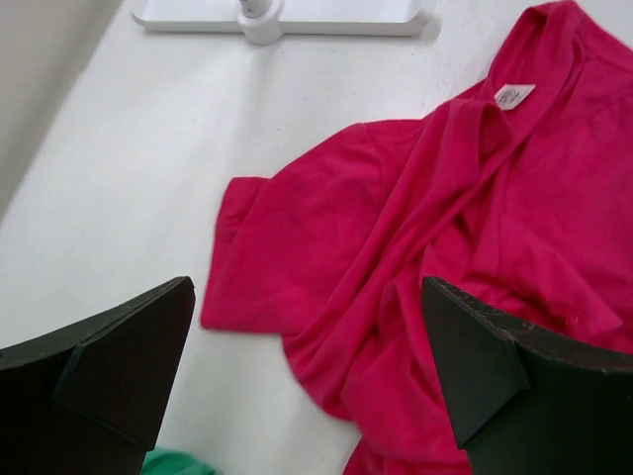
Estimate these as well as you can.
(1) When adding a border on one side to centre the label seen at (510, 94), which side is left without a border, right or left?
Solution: Left
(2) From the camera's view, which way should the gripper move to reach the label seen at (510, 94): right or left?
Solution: Right
